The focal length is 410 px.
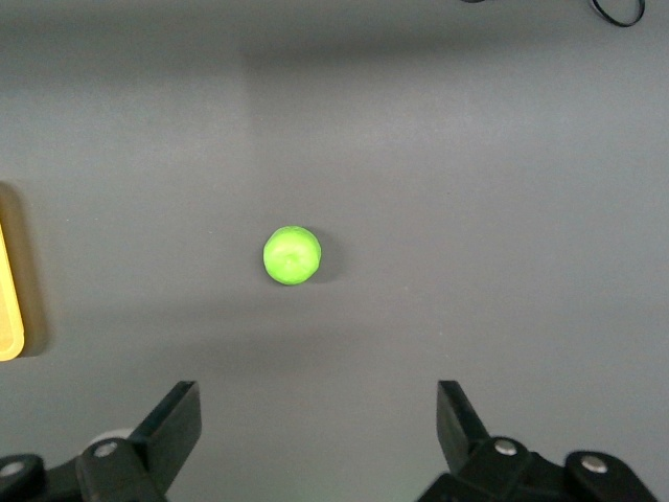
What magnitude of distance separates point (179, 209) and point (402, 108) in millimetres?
340

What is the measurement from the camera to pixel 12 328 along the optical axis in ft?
1.978

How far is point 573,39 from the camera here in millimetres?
522

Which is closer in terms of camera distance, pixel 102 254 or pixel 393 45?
pixel 393 45

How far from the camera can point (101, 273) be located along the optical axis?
0.591m

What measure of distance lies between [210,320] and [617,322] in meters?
0.603

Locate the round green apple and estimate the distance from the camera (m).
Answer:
(292, 256), 0.513 m

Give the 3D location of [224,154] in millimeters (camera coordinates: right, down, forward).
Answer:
(-155, -135, 555)

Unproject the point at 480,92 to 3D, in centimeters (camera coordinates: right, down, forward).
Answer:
(19.0, -21.3, 53.5)

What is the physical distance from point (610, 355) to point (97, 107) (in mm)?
820

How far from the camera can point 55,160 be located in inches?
22.10

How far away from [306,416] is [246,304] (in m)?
0.202

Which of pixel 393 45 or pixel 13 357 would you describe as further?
pixel 13 357

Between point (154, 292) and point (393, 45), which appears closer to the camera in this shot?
point (393, 45)

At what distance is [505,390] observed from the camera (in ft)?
2.020

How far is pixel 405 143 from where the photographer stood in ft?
1.801

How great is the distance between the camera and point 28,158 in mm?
562

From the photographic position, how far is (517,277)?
1.909 ft
